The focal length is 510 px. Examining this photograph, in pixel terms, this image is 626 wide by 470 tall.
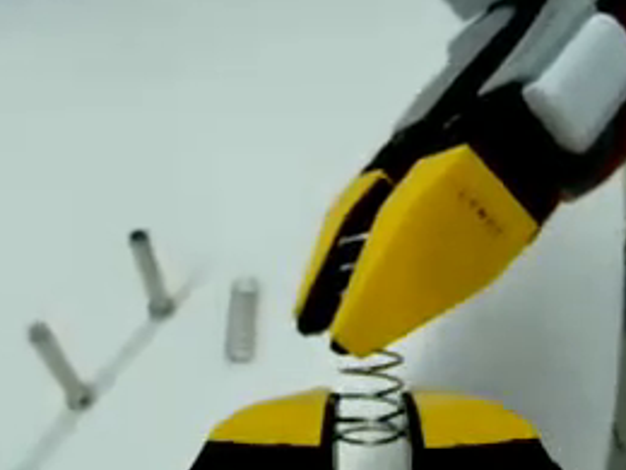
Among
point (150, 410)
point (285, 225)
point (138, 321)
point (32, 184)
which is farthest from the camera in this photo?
point (32, 184)

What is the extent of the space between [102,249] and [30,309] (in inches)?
2.62

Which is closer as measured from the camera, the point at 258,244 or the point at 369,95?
the point at 258,244

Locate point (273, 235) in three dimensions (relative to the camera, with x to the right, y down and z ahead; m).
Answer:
(-0.026, 0.000, 0.337)

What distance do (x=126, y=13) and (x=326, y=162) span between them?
501 millimetres

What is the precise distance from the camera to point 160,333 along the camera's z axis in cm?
27.6

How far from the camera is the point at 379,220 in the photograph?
4.33 inches

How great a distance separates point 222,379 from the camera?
0.838ft

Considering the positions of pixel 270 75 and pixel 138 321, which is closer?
pixel 138 321

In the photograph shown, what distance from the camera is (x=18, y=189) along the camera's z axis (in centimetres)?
36.9

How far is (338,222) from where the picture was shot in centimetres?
13.3

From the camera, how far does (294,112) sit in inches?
18.03

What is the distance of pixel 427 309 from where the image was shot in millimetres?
106

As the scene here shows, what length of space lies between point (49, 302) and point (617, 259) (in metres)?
0.373

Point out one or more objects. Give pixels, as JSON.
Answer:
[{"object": "small coiled metal spring", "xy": [371, 389]}]

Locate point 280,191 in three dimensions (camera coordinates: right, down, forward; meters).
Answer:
(-0.024, -0.031, 0.371)

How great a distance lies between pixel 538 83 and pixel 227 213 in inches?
10.87

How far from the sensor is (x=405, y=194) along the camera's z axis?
0.348 ft
